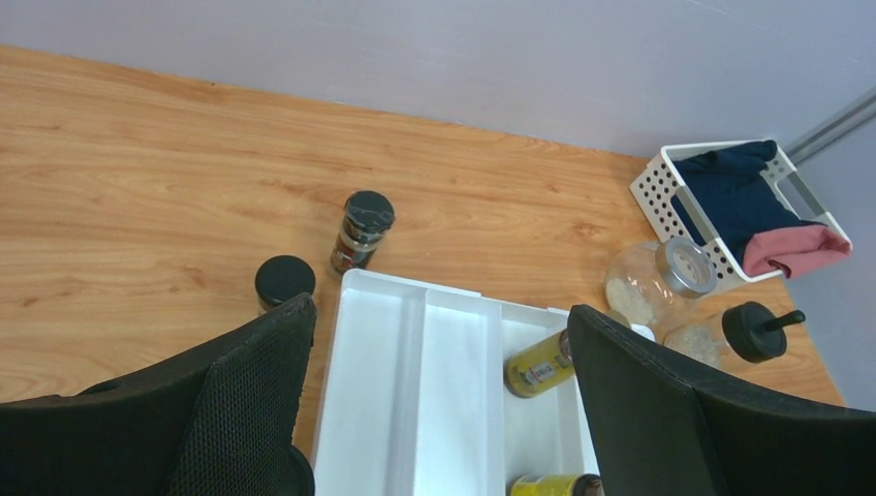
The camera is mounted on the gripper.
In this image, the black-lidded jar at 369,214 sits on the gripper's left.
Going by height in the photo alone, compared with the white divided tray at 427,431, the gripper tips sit higher.
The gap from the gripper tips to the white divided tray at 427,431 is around 285mm.
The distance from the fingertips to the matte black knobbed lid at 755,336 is 442mm.
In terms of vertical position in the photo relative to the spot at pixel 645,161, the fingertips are further down.
